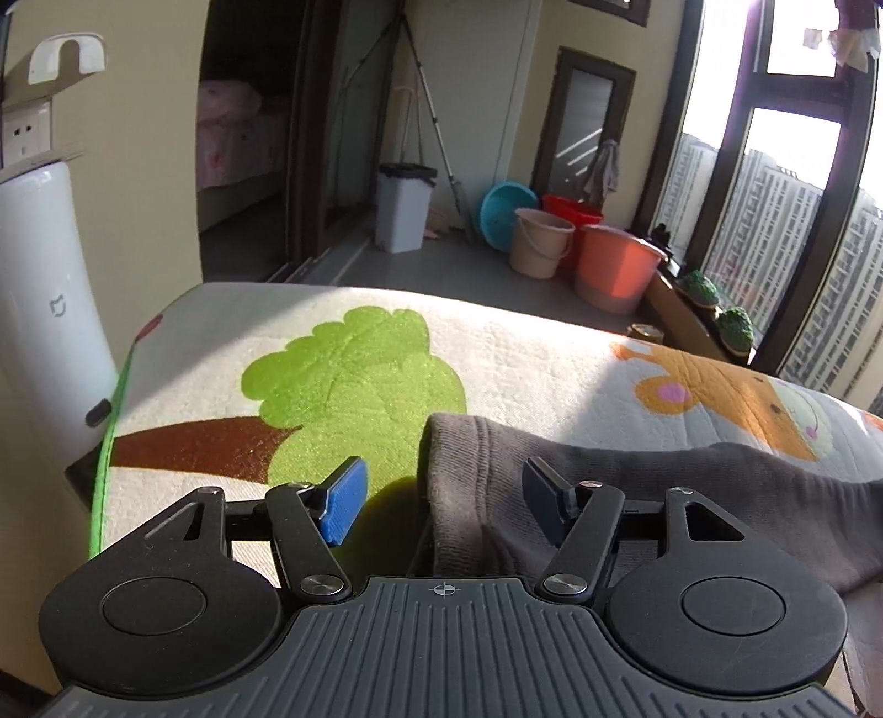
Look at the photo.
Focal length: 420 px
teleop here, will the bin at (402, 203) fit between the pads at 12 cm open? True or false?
false
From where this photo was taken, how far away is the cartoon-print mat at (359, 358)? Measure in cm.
Somewhere near 27.0 cm.
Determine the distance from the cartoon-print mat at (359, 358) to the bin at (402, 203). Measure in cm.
It comes to 151.2 cm.
